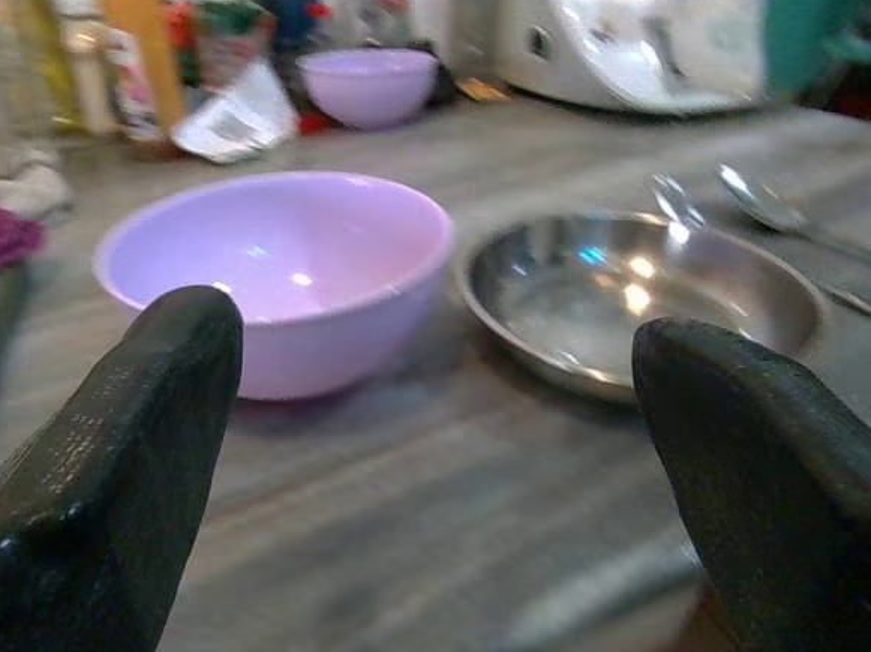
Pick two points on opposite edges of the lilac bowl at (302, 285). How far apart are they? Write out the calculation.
Physical size: about 12.6 cm
Endpoints: (101, 285), (441, 285)
Size in pixels = 441 - 101 = 340 px
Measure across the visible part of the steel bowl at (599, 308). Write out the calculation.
Physical size: about 14.8 cm
Endpoints: (468, 308), (823, 308)
Size in pixels = 823 - 468 = 355 px
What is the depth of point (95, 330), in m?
0.309
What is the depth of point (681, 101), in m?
0.592
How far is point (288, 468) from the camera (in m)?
0.224
